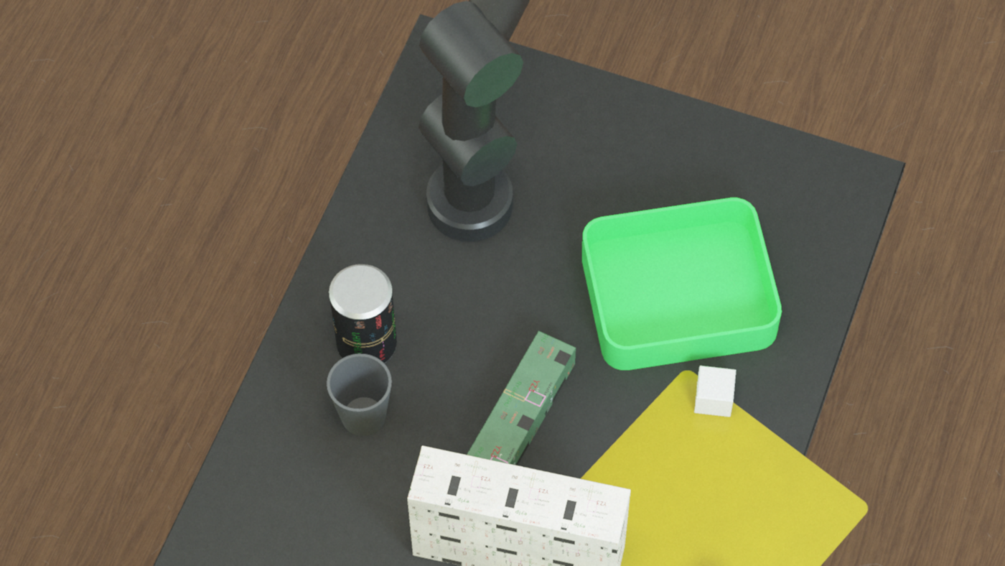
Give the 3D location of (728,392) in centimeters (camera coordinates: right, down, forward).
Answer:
(24.0, 11.6, 246.1)

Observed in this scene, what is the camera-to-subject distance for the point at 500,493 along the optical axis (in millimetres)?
2288

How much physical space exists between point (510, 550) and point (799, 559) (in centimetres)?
30.9

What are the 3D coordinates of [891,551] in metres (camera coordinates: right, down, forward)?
(0.535, 0.368, 3.180)

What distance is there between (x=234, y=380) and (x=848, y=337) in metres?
0.887

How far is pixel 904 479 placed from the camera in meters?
3.233

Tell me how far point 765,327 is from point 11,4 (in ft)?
5.368

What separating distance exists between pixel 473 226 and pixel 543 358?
0.605ft

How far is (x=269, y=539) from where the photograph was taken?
2423 mm

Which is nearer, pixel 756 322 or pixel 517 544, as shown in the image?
pixel 517 544

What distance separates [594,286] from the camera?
251.5cm

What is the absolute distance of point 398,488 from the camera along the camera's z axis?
245.1cm

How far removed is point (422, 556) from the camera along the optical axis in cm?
240.9

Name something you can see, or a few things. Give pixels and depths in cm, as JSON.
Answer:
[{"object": "cup", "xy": [360, 392], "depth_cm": 249.2}]

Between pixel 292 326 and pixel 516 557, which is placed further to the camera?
pixel 292 326

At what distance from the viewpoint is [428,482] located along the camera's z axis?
229.4 centimetres

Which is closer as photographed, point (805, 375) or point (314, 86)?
point (805, 375)

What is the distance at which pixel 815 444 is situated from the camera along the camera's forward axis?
10.694 feet
